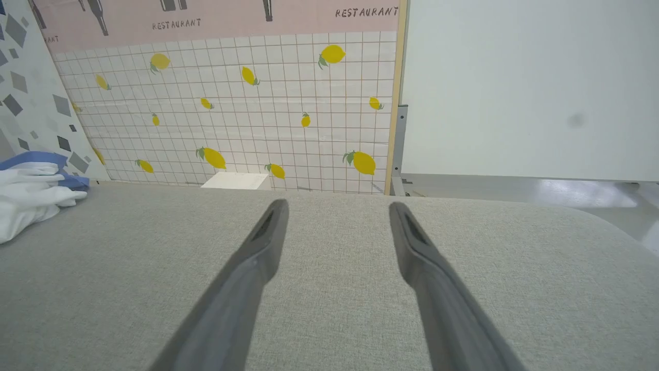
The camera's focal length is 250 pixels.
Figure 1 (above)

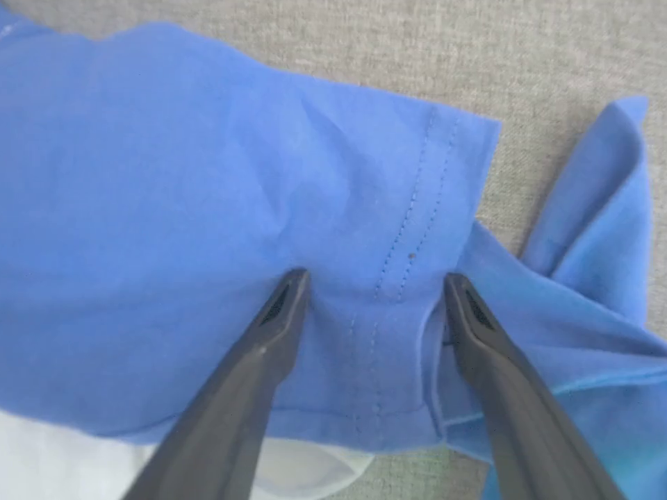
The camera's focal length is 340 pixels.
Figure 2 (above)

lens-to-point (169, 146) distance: 10.6 centimetres
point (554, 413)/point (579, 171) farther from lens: Point (579, 171)
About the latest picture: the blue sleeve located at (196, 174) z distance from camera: 10.6 centimetres
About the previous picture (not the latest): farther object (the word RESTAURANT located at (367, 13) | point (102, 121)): Point (102, 121)
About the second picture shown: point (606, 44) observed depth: 9.8 centimetres
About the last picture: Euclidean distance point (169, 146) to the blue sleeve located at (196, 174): 1.1 centimetres
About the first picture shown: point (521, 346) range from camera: 20.8 centimetres
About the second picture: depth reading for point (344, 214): 10.8 centimetres
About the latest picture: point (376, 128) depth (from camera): 10.2 centimetres
